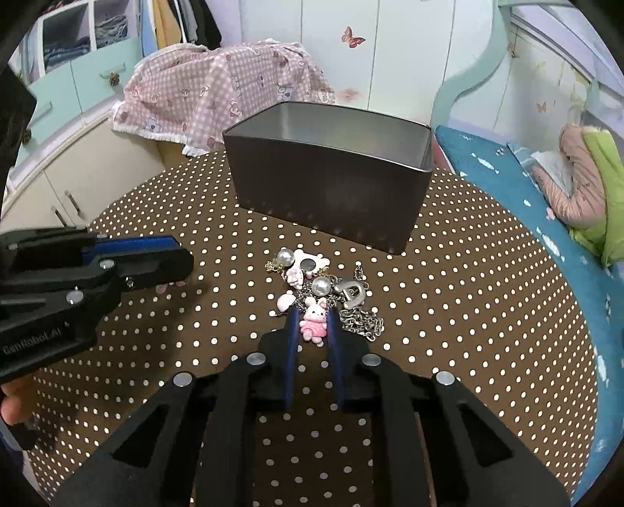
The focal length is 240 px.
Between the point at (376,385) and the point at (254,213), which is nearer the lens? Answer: the point at (376,385)
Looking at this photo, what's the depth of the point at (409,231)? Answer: 14.7 centimetres
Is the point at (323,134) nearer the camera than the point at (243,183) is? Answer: no
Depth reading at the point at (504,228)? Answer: 18.4 centimetres
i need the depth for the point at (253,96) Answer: 68.8 centimetres
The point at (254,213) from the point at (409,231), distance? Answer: 12.2 centimetres
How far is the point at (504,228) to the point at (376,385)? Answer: 21.9 centimetres
